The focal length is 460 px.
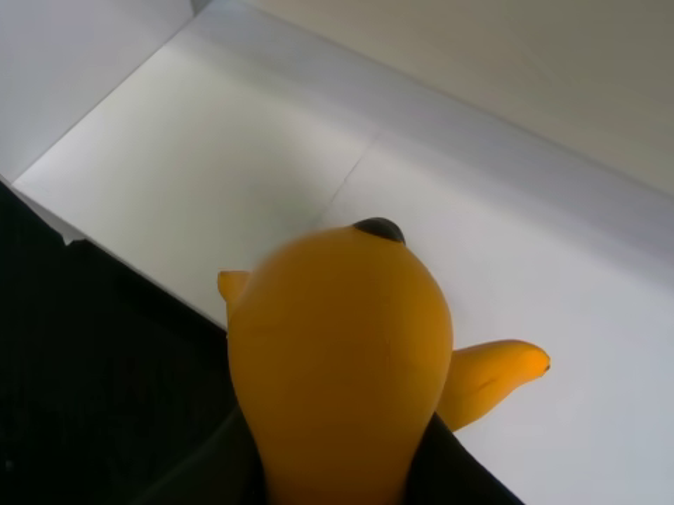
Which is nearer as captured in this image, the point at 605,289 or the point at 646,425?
the point at 646,425

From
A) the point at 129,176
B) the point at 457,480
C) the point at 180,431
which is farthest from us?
the point at 180,431

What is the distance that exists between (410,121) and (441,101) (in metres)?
0.026

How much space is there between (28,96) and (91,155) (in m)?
0.043

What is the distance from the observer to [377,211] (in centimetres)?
25.3

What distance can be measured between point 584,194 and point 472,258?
80 millimetres

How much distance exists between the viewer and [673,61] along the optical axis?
0.213 meters

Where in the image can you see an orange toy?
[343,357]

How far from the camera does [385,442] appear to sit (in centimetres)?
7.2

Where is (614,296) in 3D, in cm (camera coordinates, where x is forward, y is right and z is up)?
(23.5, 13.9, -2.2)

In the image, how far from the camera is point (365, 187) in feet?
0.851

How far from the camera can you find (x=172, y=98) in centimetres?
28.4

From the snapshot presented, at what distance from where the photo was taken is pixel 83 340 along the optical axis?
30.6 cm

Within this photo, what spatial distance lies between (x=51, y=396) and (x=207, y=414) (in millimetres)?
104

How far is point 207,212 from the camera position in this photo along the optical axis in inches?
9.78

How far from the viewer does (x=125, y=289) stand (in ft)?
1.066

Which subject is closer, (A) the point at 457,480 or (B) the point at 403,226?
(A) the point at 457,480

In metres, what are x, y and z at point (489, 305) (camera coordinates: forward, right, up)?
(0.231, 0.076, -0.026)
